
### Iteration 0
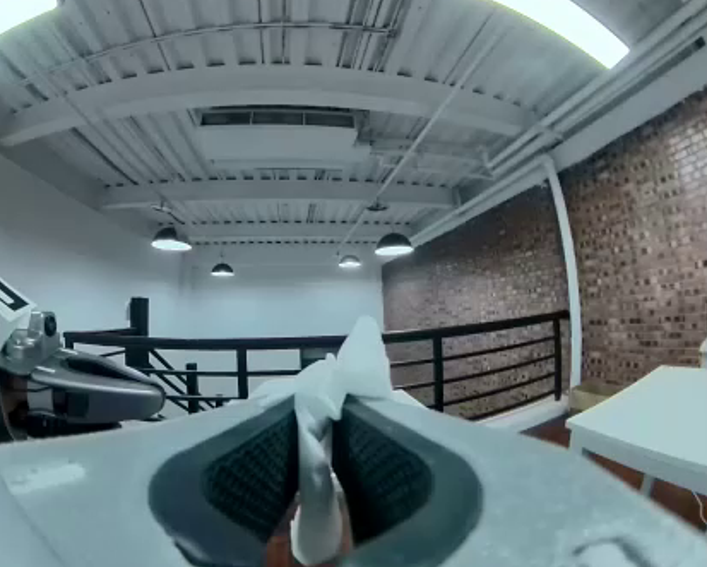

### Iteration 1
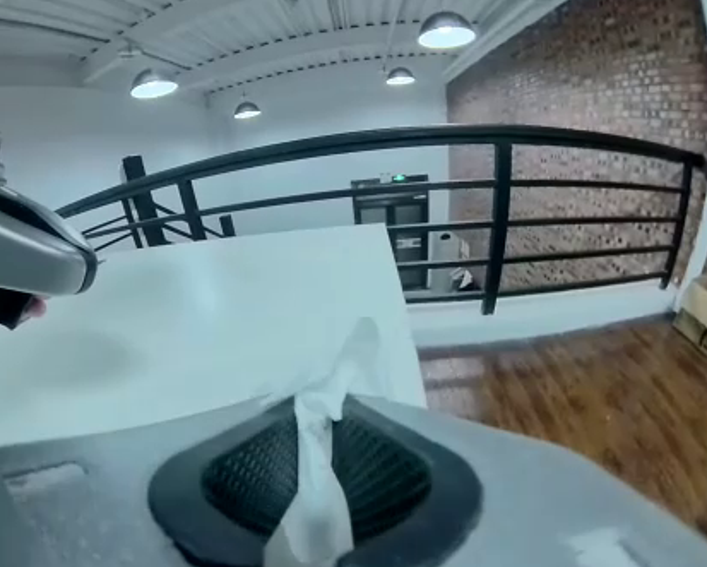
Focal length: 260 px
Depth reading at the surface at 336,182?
6.22 meters
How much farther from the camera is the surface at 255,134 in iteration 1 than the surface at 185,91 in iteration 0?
4.07 meters
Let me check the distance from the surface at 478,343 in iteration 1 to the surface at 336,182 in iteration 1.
5.80 meters
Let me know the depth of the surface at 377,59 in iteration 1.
4.72 meters
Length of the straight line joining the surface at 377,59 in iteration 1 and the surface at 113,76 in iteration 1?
5.28 meters
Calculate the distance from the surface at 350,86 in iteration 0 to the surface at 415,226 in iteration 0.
4.02 meters
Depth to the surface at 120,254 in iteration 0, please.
3.51 meters
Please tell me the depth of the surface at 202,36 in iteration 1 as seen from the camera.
2.38 meters
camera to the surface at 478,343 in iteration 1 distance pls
1.28 meters
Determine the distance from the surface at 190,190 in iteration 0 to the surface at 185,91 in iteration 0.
2.04 meters
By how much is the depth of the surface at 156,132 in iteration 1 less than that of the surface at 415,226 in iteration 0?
1.97 meters
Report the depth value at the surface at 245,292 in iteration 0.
5.53 meters
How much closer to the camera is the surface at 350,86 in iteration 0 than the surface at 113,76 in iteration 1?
0.57 meters
